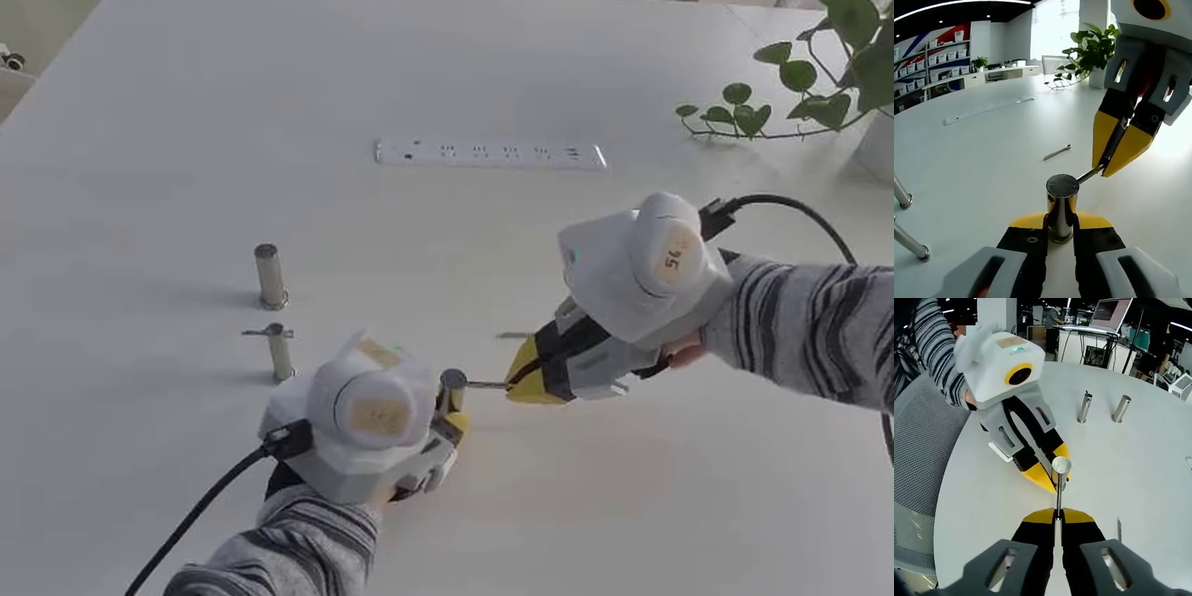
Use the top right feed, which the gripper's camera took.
> If I drew a straight line from the spot at (x=1072, y=113) to the spot at (x=1034, y=253), how long would it be?
[A] 73.5 cm
[B] 35.2 cm
[C] 16.9 cm
[D] 8.1 cm
B
> How far is the spot at (x=1057, y=65) located from the spot at (x=1097, y=140)?
[A] 172.1 cm
[B] 84.7 cm
A
> How far does the spot at (x=968, y=225) sit from the spot at (x=1061, y=270)?
[A] 9.7 cm
[B] 5.5 cm
A
> The spot at (x=1061, y=270) closer than 5.4 cm to the lens?
[A] No
[B] Yes
A
